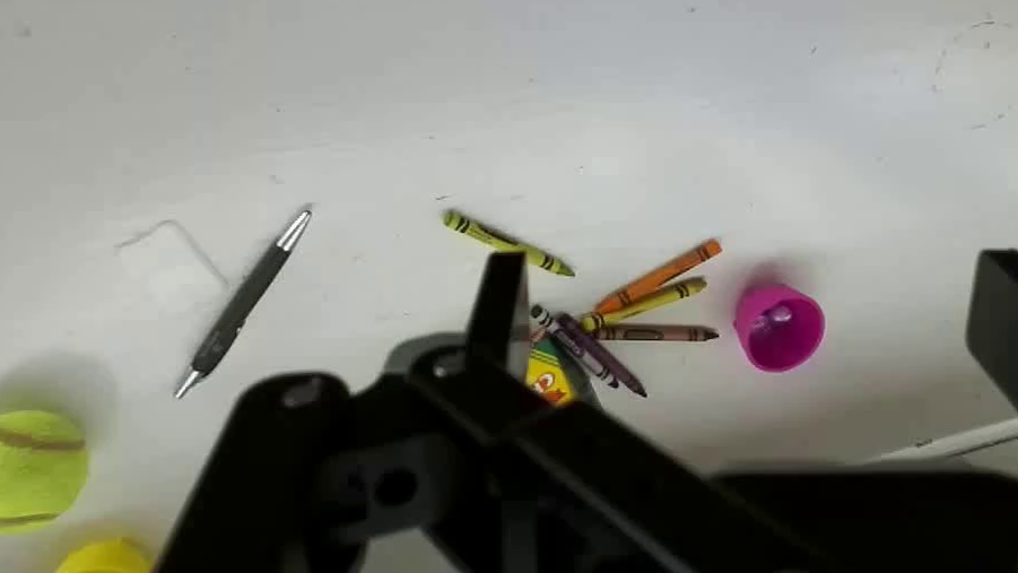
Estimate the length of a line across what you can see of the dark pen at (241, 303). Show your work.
Physical span ≈ 14.0 cm
Endpoints: (179, 398), (307, 204)
Apparent span = √((307 - 179)² + (398 - 204)²) = 232 px
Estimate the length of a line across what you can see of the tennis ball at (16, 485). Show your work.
Physical span ≈ 6.0 cm
Endpoints: (16, 410), (16, 529)
Apparent span = 529 - 410 = 119 px
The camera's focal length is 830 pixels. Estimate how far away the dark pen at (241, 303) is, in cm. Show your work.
Depth = focal length × physical span / apparent span = 830 × 14.0 / 232 = 50.1 cm
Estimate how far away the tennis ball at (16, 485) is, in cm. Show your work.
Depth = focal length × physical span / apparent span = 830 × 6.0 / 119 = 41.8 cm
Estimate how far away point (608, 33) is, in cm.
48.5
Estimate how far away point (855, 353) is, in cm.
62.4
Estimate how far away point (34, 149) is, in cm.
42.4
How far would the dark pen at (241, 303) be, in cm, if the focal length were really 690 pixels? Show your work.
Depth = focal length × physical span / apparent span = 690 × 14.0 / 232 = 41.6 cm
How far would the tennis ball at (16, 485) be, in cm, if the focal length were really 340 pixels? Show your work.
Depth = focal length × physical span / apparent span = 340 × 6.0 / 119 = 17.1 cm
